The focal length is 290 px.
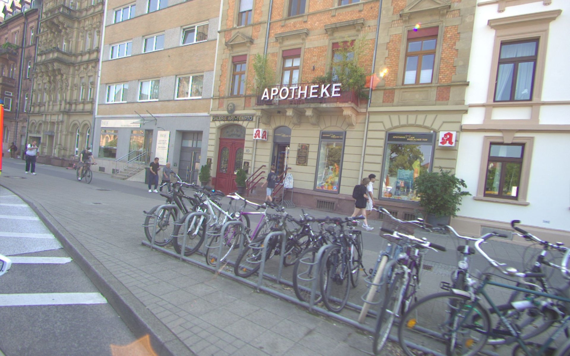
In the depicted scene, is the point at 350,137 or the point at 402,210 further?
the point at 350,137

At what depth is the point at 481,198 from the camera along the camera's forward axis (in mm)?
10389

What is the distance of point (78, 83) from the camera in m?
26.3

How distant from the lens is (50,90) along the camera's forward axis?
27903 mm

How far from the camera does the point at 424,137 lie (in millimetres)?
11371

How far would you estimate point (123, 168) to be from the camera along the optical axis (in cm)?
2196

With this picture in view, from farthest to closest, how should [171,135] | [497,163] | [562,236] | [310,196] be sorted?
[171,135], [310,196], [497,163], [562,236]

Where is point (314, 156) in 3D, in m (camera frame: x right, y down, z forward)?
(1.35, -1.33, 13.84)

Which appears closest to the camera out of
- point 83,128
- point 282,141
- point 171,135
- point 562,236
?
point 562,236

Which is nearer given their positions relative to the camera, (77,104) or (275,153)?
(275,153)

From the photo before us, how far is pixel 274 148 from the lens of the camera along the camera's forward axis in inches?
599

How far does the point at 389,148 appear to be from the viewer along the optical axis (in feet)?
41.1

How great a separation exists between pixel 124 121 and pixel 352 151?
18004mm

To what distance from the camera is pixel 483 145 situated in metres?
10.5

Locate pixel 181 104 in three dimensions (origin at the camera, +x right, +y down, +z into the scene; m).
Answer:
(-6.77, -5.09, 18.94)

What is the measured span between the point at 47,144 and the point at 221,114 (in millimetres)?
22384

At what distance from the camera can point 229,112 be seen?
1628cm

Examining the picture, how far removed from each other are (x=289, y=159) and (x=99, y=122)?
18599mm

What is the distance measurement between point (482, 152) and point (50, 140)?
114 feet

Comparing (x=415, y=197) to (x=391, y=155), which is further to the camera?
(x=391, y=155)

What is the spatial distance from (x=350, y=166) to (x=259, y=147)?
16.6 feet

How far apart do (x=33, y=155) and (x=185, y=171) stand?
770 centimetres

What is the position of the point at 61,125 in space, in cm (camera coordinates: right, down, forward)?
(-2042, -532, 2660)
